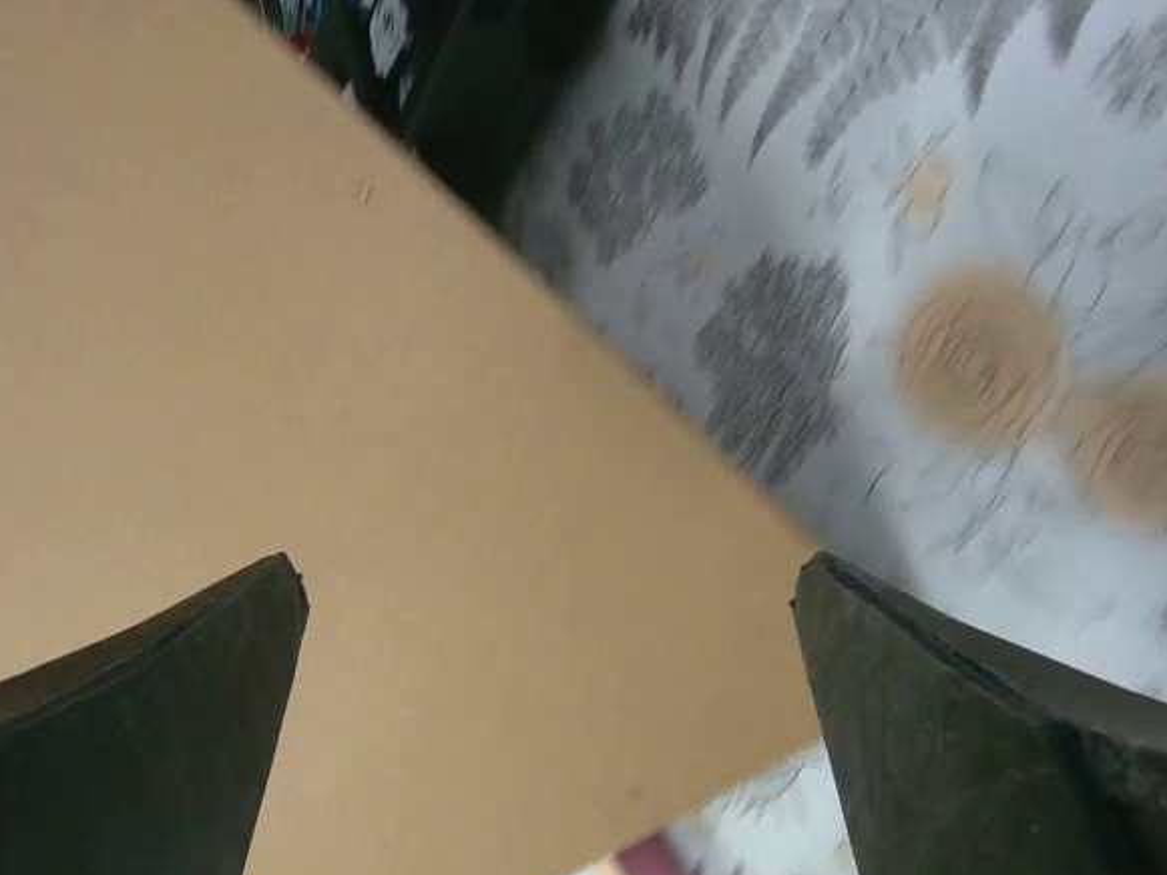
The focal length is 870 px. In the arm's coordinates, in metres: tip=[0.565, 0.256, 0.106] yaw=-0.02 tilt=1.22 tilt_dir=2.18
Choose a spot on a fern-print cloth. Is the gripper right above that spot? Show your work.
Fern-print cloth: at (961, 211)
Going straight down, the gripper lands at: (915, 531)
Offset right in the image ≈ 0.013 m
Offset up in the image ≈ 0.071 m
Image right, in the arm's axes = (cos(yaw), sin(yaw)) = (cos(-0.02), sin(-0.02)) = (1.000, -0.020)
Image up, in the arm's axes = (-sin(yaw), cos(yaw)) = (0.020, 1.000)
Move = offset right * image right + offset up * image up = 0.013 * (1.000, -0.020) + 0.071 * (0.020, 1.000) = (0.014, 0.071) m
New position = tip + move = (0.565, 0.256) + (0.014, 0.071) = (0.579, 0.327) m
Length of the move = sqrt(0.014^2 + 0.071^2) = 0.072 m
Lined up (within 0.02 m)? 0.072 >= 0.02, so no
